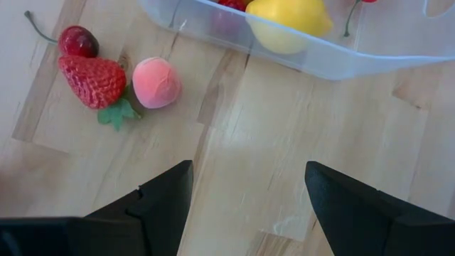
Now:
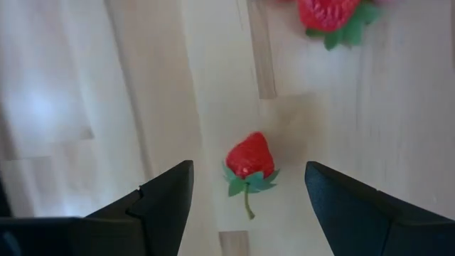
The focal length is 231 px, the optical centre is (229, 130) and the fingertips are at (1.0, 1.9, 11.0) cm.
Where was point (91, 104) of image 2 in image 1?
out of view
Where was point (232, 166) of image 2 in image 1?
out of view
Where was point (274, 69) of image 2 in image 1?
[42, 116]
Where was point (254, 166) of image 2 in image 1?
out of view
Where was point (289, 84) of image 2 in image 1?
[49, 138]
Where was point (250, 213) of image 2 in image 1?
out of view
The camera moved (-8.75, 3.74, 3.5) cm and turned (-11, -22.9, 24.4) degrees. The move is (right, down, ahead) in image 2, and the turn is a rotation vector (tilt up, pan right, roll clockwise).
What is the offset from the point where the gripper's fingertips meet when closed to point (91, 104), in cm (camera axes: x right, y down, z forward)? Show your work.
Match in image 1: out of view, so can't triangulate
Depth by eye ≈ 17.9 cm
Right of the camera = (x - centre x) * depth / focal length = (91 - 229) * 17.9 / 231 = -10.7 cm
Down from the camera = (y - centre y) * depth / focal length = (104 - 130) * 17.9 / 231 = -2.0 cm
Offset = (right, down, depth) - fingertips = (-10.7, -2.0, 17.9) - (1.0, 1.9, 11.0) = (-11.7, -3.9, 6.9) cm
Between the fingers? no
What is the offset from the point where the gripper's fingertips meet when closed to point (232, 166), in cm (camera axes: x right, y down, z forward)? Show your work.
Match in image 1: out of view, so can't triangulate
Depth by eye ≈ 16.1 cm
Right of the camera = (x - centre x) * depth / focal length = (232 - 229) * 16.1 / 231 = 0.2 cm
Down from the camera = (y - centre y) * depth / focal length = (166 - 130) * 16.1 / 231 = 2.5 cm
Offset = (right, down, depth) - fingertips = (0.2, 2.5, 16.1) - (1.0, 1.9, 11.0) = (-0.8, 0.6, 5.1) cm
Between the fingers? no
